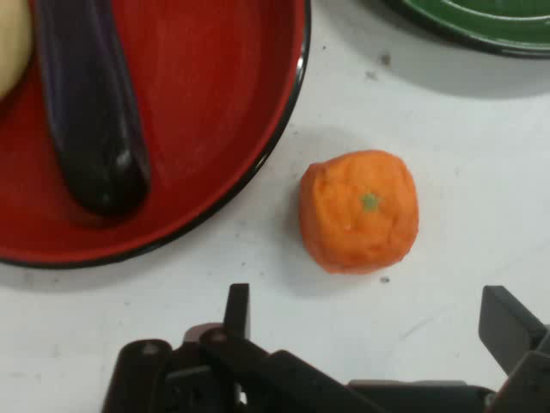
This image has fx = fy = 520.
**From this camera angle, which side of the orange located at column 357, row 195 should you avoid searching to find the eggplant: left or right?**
right

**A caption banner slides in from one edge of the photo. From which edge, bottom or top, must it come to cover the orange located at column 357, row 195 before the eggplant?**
bottom

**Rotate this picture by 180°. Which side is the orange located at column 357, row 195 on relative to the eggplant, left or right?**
left

